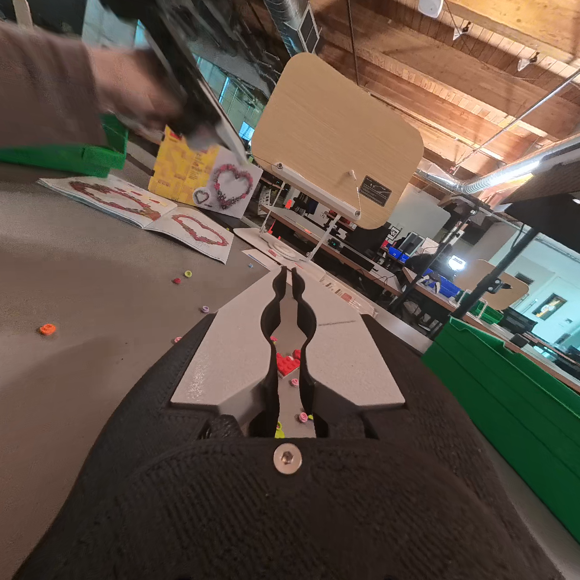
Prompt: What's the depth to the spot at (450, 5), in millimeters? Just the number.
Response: 2442

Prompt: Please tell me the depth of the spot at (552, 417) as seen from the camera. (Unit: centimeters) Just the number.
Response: 28.9

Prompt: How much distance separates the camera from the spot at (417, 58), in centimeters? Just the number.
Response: 352.2

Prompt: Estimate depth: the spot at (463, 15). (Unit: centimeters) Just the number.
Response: 248.6

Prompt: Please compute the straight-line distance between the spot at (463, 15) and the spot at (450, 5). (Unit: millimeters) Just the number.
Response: 176

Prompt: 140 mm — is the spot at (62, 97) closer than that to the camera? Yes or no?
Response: No

